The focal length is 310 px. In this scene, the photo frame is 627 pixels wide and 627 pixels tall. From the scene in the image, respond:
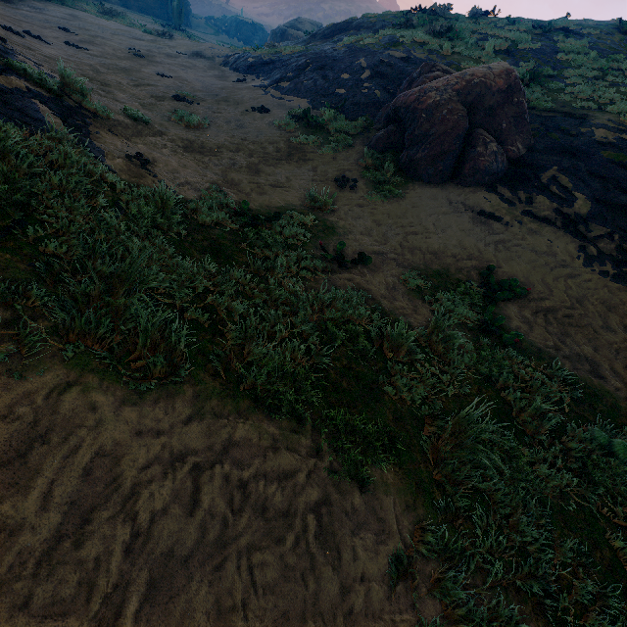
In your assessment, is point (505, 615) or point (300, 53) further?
point (300, 53)

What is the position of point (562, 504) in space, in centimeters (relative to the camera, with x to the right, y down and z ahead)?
(220, 168, 277)

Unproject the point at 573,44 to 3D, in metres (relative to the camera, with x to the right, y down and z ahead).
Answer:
(10.97, -11.35, 13.23)

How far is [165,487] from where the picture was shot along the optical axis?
1650 millimetres

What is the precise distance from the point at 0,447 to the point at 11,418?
13 cm

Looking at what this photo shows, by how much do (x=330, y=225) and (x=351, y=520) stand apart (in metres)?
4.97

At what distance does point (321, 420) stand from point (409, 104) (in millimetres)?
9238

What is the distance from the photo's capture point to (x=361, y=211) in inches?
271

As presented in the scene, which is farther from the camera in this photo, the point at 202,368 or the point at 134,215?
the point at 134,215

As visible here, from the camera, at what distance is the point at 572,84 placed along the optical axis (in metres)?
11.4

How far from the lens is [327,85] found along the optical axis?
12555 mm

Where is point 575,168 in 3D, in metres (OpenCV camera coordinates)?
(6.76, -3.75, 8.09)

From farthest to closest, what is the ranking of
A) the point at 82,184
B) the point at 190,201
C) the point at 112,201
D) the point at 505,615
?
the point at 190,201
the point at 112,201
the point at 82,184
the point at 505,615

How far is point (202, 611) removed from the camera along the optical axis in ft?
4.56

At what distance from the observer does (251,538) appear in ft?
5.54

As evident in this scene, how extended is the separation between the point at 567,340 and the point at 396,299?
9.28 ft

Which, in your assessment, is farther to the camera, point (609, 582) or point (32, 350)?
point (609, 582)

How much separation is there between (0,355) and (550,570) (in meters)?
3.74

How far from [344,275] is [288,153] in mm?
5822

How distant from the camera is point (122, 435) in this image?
1.74 metres

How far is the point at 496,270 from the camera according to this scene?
5.96m

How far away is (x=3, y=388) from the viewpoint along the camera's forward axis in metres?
1.58

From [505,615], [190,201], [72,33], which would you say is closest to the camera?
[505,615]
